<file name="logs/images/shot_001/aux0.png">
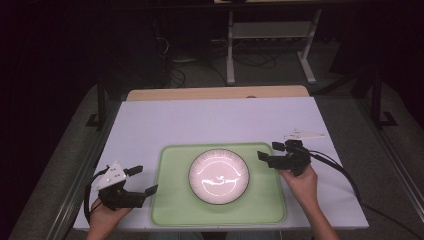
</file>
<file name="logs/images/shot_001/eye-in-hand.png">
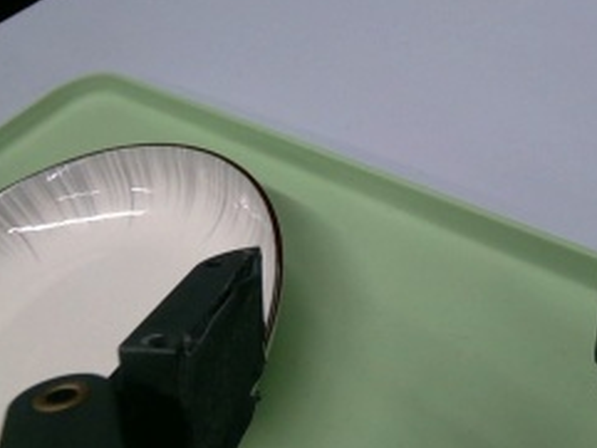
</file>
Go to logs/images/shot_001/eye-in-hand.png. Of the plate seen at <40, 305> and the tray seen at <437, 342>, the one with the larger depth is the plate.
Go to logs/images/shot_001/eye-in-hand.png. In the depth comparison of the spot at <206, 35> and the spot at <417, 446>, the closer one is the spot at <417, 446>.
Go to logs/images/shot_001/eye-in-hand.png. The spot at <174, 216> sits 25 cm from the camera.
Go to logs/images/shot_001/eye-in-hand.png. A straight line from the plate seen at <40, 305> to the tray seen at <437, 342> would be 18 cm long.
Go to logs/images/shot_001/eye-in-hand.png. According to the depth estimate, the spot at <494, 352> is 17 cm from the camera.
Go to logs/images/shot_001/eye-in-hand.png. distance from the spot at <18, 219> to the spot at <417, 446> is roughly 21 cm
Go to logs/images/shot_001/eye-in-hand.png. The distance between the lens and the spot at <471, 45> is 29 cm.
